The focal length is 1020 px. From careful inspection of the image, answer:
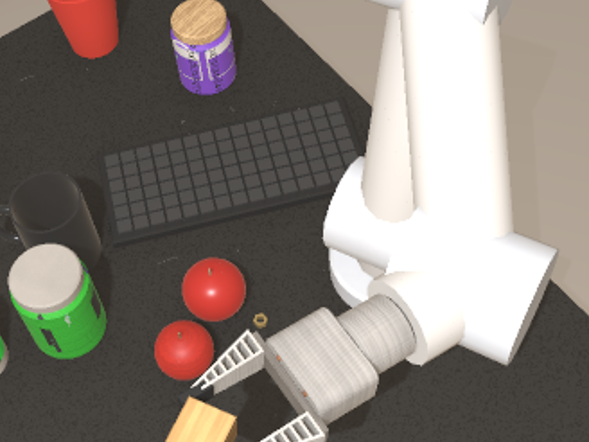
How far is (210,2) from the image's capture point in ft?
3.929

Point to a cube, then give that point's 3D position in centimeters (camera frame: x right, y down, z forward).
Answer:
[202,437], at (-6.5, 15.4, 72.0)

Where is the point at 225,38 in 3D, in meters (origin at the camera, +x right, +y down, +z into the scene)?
(-0.080, -0.212, 1.192)

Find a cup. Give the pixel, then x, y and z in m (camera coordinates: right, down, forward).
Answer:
(85, 17), at (-0.253, -0.247, 1.227)

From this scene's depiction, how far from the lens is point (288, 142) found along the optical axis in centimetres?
118.8

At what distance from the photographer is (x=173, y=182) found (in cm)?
116.6

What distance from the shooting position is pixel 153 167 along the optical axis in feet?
3.866

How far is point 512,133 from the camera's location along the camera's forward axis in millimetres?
2153

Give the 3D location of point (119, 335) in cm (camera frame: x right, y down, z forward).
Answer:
(-18.7, 12.2, 108.0)

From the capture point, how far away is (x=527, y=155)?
2.121 m

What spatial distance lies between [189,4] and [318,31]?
116.7 cm

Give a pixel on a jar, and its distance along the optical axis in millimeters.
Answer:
[56,300], 975 millimeters

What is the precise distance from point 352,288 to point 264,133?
0.241 meters

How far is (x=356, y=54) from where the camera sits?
2294mm

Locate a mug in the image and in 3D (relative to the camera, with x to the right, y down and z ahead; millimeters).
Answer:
(47,211), at (-276, -11, 1129)

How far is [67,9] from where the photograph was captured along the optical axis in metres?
1.213
